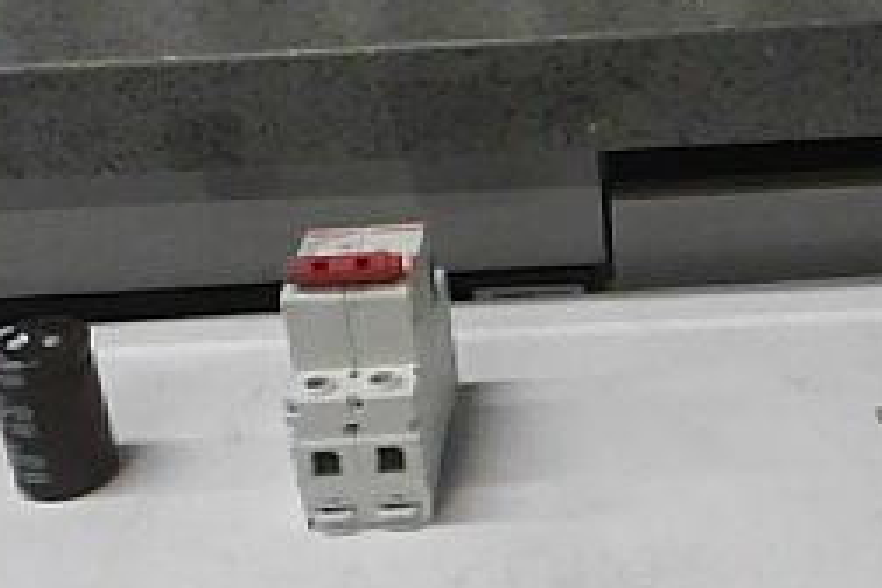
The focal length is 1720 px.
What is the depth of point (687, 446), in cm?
50.2
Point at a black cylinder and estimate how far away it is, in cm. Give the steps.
Position in the image: (43, 379)
Opposite edges: (28, 320), (77, 495)
Apparent size = √((77 - 28)² + (495 - 320)²) = 182 px
Physical size ≈ 5.3 cm
Depth = focal length · physical size / apparent size = 1720 · 5.3 / 182 = 50.1 cm
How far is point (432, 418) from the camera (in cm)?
48.7
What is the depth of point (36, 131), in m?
0.56
